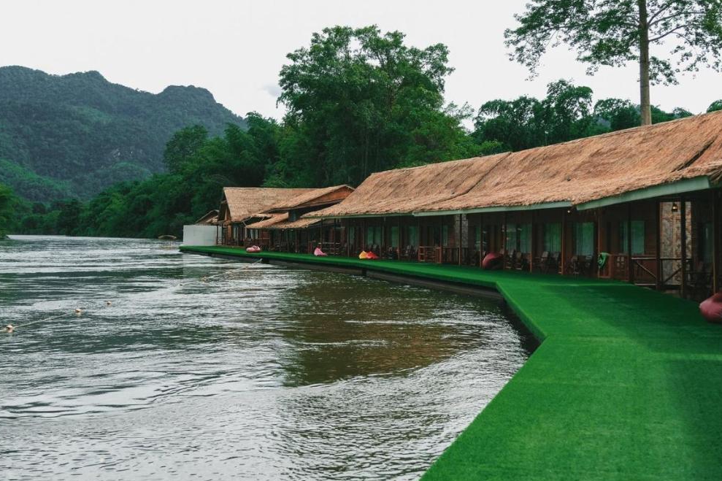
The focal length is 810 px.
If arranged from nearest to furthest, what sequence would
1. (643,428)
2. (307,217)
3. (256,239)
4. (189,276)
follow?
1. (643,428)
2. (189,276)
3. (307,217)
4. (256,239)

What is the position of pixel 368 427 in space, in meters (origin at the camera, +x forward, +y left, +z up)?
(6.60, -0.06, -1.52)

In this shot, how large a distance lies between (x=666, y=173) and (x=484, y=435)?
13.0 meters

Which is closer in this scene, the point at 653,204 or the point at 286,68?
the point at 653,204

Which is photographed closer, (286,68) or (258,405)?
(258,405)

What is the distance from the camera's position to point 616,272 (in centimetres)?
2099

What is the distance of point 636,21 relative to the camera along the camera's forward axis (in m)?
33.4

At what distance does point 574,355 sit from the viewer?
855cm

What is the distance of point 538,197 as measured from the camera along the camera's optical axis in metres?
20.7

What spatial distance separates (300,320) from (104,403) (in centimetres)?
693

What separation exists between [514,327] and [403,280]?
11394 millimetres

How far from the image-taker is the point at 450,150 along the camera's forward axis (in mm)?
59534

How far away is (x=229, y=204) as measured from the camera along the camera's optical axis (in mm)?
57132

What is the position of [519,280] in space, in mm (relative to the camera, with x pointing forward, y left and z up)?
(19638, -3837, -971)

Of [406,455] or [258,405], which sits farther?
[258,405]

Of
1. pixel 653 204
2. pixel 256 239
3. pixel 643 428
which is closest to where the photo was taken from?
pixel 643 428

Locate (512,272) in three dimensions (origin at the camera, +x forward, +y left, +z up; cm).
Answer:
(2344, -439, -93)

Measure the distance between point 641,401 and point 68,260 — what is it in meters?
39.2

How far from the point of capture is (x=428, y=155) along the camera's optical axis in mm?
59407

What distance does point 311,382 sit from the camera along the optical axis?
8.59m

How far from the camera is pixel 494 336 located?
39.9ft

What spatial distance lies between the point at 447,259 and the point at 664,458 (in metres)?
25.2

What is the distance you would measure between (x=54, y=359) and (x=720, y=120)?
15.7 metres
